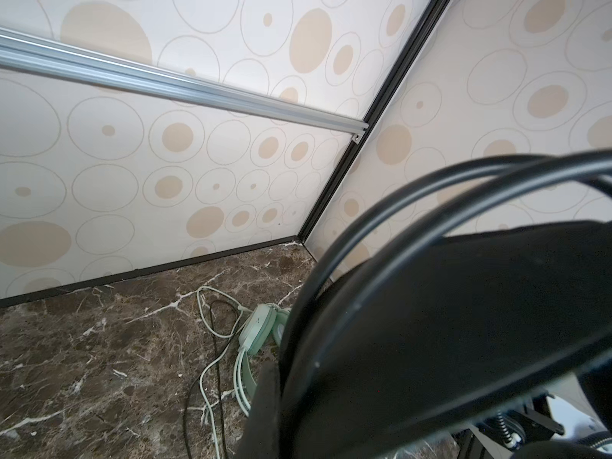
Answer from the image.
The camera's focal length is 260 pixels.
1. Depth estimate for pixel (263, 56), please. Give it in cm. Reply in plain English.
Somewhere near 47.0 cm.
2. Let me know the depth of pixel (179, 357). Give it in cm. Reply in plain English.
50.3 cm or so.
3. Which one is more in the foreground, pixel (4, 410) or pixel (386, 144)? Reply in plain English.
That's pixel (4, 410).
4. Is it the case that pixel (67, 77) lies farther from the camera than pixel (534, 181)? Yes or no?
yes
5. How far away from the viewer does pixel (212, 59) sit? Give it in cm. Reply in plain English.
41.8 cm.
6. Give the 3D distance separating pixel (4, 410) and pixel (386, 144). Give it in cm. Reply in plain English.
approx 94.9 cm
